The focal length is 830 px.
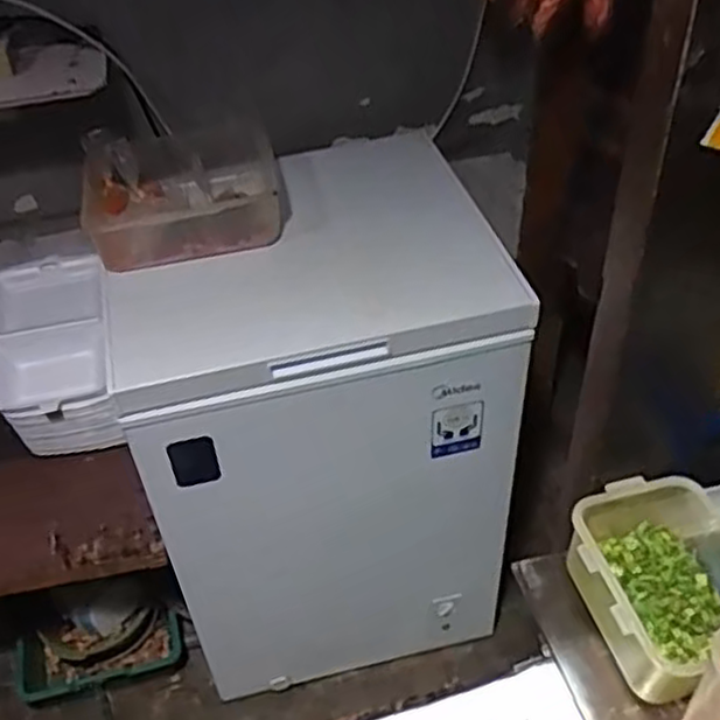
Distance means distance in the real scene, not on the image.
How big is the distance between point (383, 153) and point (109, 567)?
810 millimetres

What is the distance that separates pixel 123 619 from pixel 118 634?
4.0 cm

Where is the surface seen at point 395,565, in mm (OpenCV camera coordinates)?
(59, 350, 1402)

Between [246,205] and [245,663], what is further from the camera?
[245,663]

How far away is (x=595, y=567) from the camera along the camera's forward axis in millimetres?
496

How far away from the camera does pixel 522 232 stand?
1.625 m

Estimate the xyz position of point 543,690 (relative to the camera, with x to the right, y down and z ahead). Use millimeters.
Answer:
(139, 252, 630)

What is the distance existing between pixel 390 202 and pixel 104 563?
719 mm

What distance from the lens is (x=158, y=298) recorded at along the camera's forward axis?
1296mm

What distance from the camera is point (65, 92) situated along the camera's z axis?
110.1cm

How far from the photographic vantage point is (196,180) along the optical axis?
1.313 meters

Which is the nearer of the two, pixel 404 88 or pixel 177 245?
pixel 177 245

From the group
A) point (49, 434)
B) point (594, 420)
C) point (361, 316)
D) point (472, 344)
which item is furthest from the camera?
point (361, 316)

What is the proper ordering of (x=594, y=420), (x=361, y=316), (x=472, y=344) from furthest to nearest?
1. (x=361, y=316)
2. (x=472, y=344)
3. (x=594, y=420)

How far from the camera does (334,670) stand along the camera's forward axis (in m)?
1.543

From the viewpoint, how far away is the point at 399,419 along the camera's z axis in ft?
3.758

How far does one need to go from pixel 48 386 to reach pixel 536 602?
36.83 inches

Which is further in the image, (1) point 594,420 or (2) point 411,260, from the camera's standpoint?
(2) point 411,260

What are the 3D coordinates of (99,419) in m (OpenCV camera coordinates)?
(-0.390, 0.089, 1.225)

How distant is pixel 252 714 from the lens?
4.965 ft

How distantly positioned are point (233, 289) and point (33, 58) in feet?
1.402

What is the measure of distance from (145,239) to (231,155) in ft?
0.877

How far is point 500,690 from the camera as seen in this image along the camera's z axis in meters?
0.636
